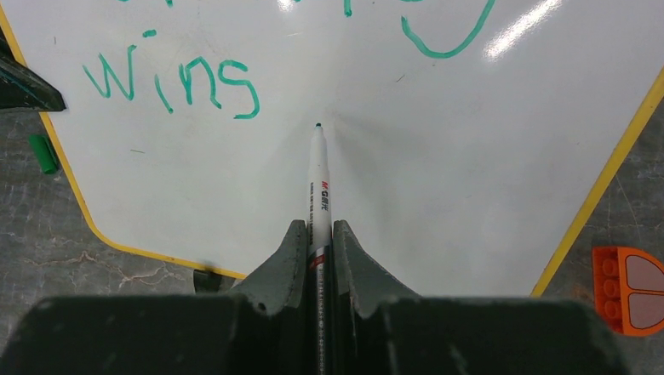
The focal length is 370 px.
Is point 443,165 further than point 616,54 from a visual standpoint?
Yes

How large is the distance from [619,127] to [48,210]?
1.456 feet

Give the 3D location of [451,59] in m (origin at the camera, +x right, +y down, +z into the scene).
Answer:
(0.056, -0.060, 0.172)

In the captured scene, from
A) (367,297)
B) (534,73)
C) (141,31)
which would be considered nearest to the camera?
(367,297)

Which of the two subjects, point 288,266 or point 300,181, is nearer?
point 288,266

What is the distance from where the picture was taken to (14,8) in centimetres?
20.2

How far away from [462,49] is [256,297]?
147 mm

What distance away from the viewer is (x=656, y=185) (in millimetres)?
312

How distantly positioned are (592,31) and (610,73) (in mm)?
22

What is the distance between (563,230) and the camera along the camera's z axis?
0.695 ft

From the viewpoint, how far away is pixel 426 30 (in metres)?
0.167

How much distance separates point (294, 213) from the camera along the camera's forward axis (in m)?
0.247

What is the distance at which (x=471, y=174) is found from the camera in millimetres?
204

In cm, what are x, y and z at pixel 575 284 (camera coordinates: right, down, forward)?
(20.0, 8.0, 30.2)

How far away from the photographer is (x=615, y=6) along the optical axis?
14.8 cm

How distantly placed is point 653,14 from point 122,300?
7.96 inches

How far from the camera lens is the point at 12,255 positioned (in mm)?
338

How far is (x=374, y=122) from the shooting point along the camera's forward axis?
0.198 m

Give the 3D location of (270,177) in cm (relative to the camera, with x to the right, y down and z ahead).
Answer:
(-3.9, -0.7, 23.4)

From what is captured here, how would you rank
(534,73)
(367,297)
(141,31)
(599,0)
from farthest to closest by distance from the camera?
(141,31) → (534,73) → (599,0) → (367,297)

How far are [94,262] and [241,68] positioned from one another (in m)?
0.255

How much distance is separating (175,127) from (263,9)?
9.5cm

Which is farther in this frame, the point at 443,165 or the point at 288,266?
the point at 443,165
